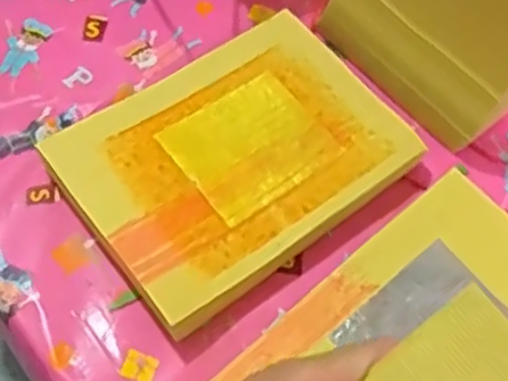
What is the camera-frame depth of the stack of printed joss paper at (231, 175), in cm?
54.0
